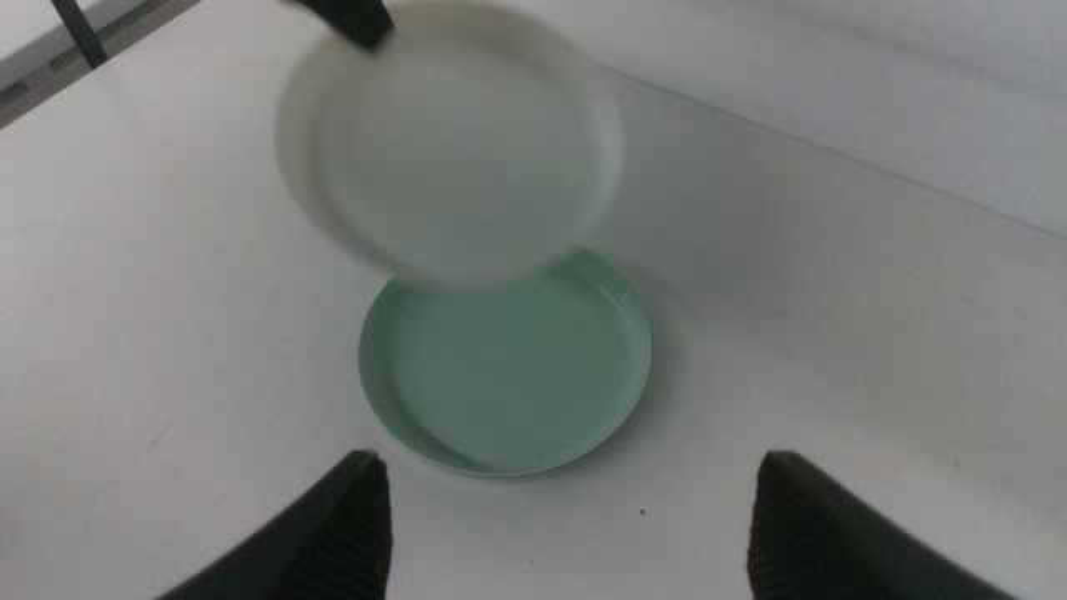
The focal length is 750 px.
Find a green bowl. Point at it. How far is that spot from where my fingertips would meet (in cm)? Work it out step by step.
Where the fingertips would meet: at (569, 507), depth ≈ 11.9 cm
Green bowl: at (507, 375), depth ≈ 47.7 cm
Forward = object depth - fingertip depth = 47.7 - 11.9 = 35.8 cm
Right of the fingertips ≈ -1.7 cm
Down from the fingertips ≈ 1.4 cm
Straight-line distance = √(forward² + right² + down²) = √(35.8² + (-1.7)² + 1.4²) = 35.9 cm
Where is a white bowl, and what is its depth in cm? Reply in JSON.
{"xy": [450, 159], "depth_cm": 42.2}
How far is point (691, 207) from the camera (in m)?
0.566
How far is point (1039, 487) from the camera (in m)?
0.418
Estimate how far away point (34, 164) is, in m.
0.638
